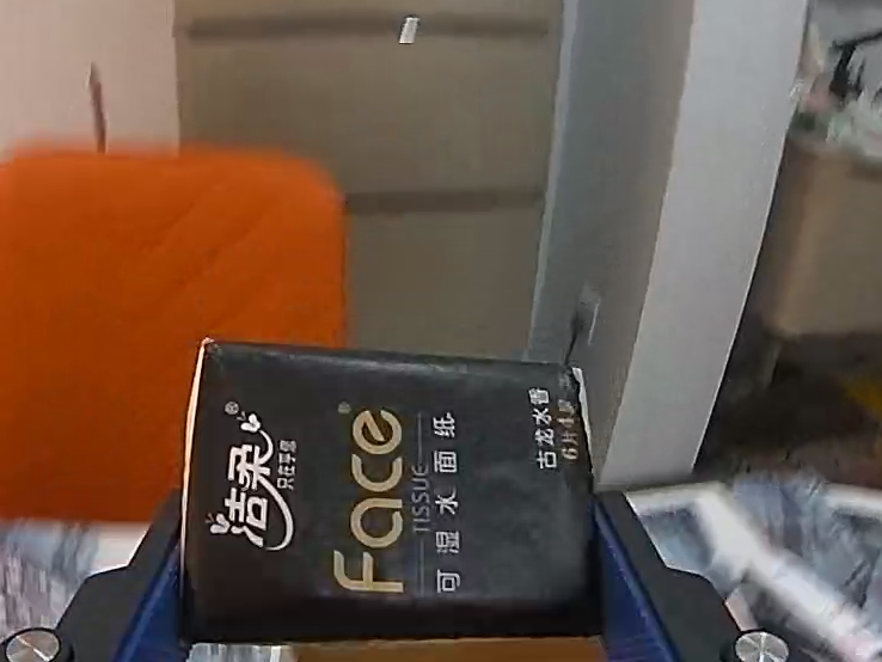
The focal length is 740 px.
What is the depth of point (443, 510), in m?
0.103
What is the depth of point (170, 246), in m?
0.568
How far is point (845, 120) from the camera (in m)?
1.152
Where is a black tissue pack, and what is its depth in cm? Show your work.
Pixel: (360, 497)
Edge pixels: (184, 491), (592, 491)
Size in the image = 592 - 184 = 408 px
Real size ≈ 6.1 cm
Depth = focal length * real size / size in the image = 740 * 6.1 / 408 = 11.1 cm
